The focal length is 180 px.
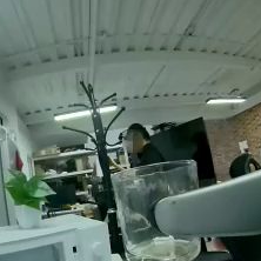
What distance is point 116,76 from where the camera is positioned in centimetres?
322.9

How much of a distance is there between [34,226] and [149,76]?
11.134ft

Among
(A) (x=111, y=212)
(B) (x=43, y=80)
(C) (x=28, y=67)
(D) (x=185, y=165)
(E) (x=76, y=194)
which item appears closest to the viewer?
(D) (x=185, y=165)

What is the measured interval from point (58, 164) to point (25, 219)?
3.47 metres

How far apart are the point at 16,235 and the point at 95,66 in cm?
250.7

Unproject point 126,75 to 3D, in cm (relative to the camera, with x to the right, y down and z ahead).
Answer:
(-5.0, -96.2, 328.1)

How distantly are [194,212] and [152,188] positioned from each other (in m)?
0.03

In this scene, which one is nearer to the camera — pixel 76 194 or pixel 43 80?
pixel 43 80

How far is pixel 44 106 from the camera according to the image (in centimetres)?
348.8

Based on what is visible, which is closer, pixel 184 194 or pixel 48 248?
pixel 184 194

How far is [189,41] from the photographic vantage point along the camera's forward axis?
2833 mm

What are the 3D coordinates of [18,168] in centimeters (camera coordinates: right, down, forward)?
(-74.9, 22.9, 102.0)

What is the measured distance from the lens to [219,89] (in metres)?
4.66

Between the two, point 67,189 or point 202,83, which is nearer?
point 67,189

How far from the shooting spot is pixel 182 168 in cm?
13.4

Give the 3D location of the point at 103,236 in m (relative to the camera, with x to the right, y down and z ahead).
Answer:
(-0.068, 0.310, 0.457)

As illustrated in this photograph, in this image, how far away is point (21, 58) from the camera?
2.11 m

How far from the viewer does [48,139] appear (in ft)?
12.38

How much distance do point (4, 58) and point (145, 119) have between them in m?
3.03

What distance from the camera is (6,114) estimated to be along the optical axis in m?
1.89

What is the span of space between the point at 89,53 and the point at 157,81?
5.756 feet

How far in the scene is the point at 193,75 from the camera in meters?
3.79

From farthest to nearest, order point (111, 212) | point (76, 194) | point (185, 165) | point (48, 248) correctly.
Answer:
1. point (76, 194)
2. point (111, 212)
3. point (48, 248)
4. point (185, 165)
